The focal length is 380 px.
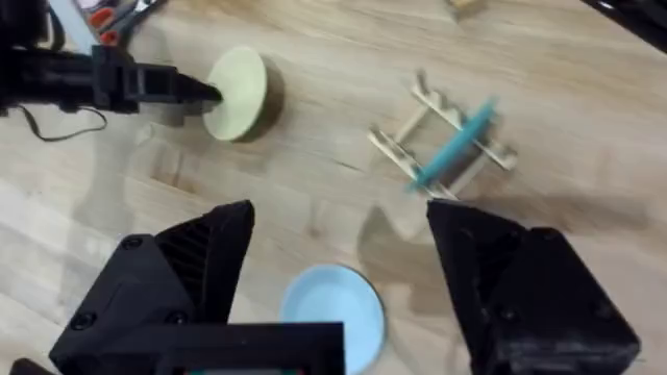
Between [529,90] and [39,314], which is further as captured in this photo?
[39,314]

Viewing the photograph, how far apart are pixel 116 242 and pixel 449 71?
468 millimetres

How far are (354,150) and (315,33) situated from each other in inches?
6.07

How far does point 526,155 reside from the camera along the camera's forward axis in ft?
1.249

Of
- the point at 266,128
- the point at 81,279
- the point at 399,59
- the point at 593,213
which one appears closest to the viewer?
the point at 593,213

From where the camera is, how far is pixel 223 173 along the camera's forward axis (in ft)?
1.546

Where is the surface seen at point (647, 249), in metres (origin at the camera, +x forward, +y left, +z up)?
(0.344, -0.280, -0.061)

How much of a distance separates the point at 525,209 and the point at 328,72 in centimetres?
26.2

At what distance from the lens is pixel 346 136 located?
43.4 cm

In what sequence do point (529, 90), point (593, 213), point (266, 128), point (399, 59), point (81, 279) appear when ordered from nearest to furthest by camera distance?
point (593, 213) < point (529, 90) < point (399, 59) < point (266, 128) < point (81, 279)

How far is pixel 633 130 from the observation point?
359 mm

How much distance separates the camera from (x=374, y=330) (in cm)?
39.4

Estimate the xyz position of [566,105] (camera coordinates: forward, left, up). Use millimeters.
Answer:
(377, -226, 76)

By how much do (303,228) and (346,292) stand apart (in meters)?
0.085

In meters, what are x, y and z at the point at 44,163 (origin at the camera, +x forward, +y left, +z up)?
(0.553, 0.426, 0.028)

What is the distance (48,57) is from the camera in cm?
39.7

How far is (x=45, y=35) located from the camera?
0.406 m

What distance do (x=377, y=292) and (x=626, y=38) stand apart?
352mm

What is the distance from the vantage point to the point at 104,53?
0.385m

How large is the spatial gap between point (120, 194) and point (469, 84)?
0.459 m

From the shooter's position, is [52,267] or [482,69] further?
[52,267]

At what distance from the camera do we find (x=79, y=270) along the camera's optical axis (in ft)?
1.685

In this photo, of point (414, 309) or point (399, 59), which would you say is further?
point (399, 59)
